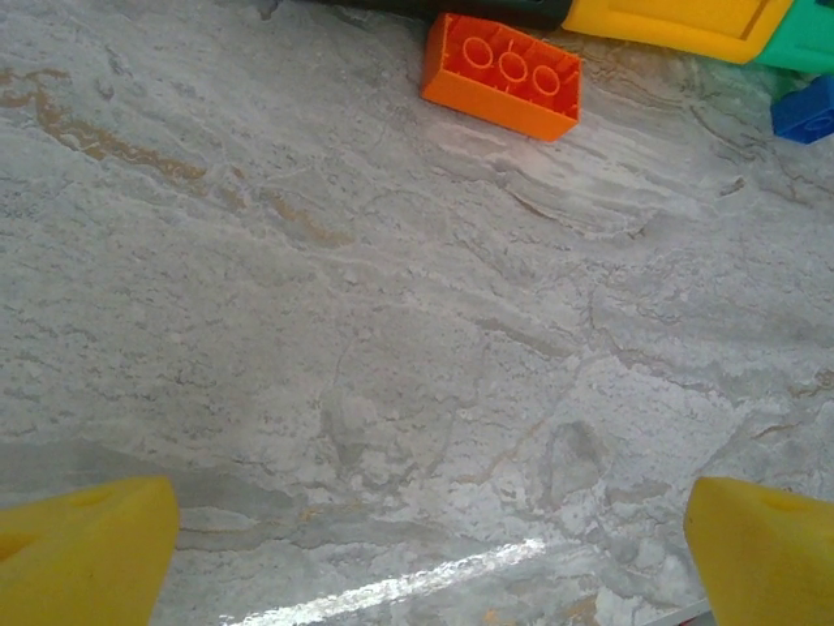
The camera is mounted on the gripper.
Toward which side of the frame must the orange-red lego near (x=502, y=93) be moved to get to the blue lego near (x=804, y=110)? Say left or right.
right
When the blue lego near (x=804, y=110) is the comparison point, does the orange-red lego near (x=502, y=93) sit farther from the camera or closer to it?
closer
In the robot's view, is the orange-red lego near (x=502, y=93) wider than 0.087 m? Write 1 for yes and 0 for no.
0
